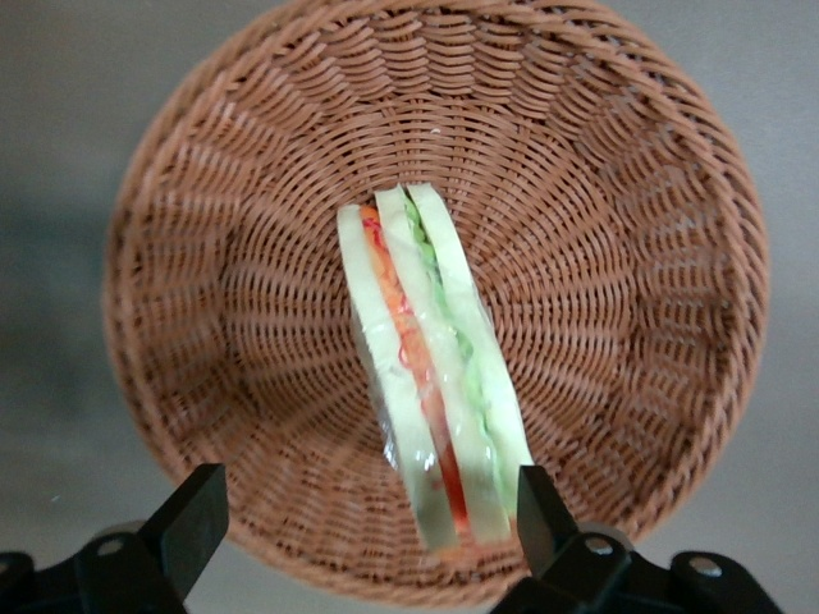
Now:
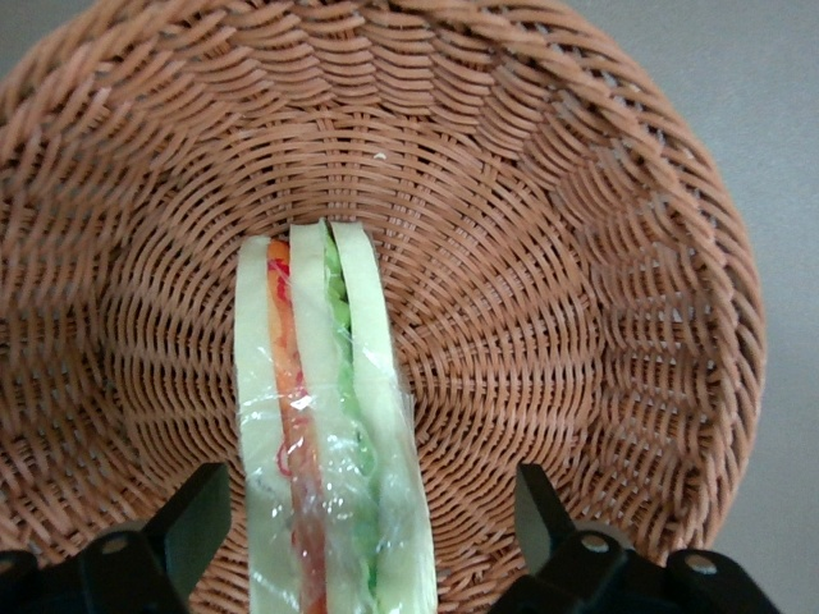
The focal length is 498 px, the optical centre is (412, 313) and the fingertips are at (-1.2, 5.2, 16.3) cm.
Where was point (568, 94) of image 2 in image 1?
[583, 57]
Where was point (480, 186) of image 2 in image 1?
[518, 144]
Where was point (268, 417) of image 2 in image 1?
[386, 329]
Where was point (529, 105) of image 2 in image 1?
[552, 71]
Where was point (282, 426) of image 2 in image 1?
[397, 335]
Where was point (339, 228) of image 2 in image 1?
[414, 189]
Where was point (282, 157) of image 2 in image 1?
[357, 142]
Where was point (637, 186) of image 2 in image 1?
[646, 121]
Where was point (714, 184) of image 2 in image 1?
[705, 109]
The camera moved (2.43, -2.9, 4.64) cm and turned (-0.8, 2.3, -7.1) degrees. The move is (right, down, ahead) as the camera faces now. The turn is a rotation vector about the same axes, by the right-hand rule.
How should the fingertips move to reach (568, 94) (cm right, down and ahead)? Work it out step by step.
Match in image 1: (583, 57)
Lens distortion: small
Without the rotation = (583, 57) rotated by (0.8, -2.3, 7.1) degrees = (592, 74)
Shift in x = 592 − 568 = 24 px
Pixels from centre = 592 − 412 = 180 px
Depth = (focal length × move right − pixels from centre × move ahead) ÷ shift = (498 × 2.43 − 180 × 4.64) ÷ 24 = (1210.14 − 835.2) ÷ 24 = 374.94 ÷ 24 = 15.6 cm
Right of the camera = (x − centre x) × depth ÷ focal length = (568 − 412) × 15.6 ÷ 498 = 4.9 cm
Down from the camera = (y − centre y) × depth ÷ focal length = (94 − 313) × 15.6 ÷ 498 = -6.9 cm
From the fingertips = (right, down, depth) − fingertips = (4.9, -6.9, 15.6) − (-1.2, 5.2, 16.3) = (6.1, -12.1, -0.7) cm
If I closed now, would that point be between the fingertips? no
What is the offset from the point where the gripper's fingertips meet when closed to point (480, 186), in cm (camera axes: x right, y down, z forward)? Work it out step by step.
Match in image 1: (518, 144)
Lens distortion: small
Without the rotation = (518, 144) rotated by (0.8, -2.3, 7.1) degrees = (518, 151)
Shift in x = 518 − 480 = 38 px
Pixels from centre = 518 − 412 = 106 px
Depth = (focal length × move right − pixels from centre × move ahead) ÷ shift = (498 × 2.43 − 106 × 4.64) ÷ 38 = (1210.14 − 491.84) ÷ 38 = 718.3 ÷ 38 = 18.9 cm
Right of the camera = (x − centre x) × depth ÷ focal length = (480 − 412) × 18.9 ÷ 498 = 2.6 cm
Down from the camera = (y − centre y) × depth ÷ focal length = (186 − 313) × 18.9 ÷ 498 = -4.8 cm
From the fingertips = (right, down, depth) − fingertips = (2.6, -4.8, 18.9) − (-1.2, 5.2, 16.3) = (3.8, -10.0, 2.6) cm
If I closed now, would that point be between the fingertips? no
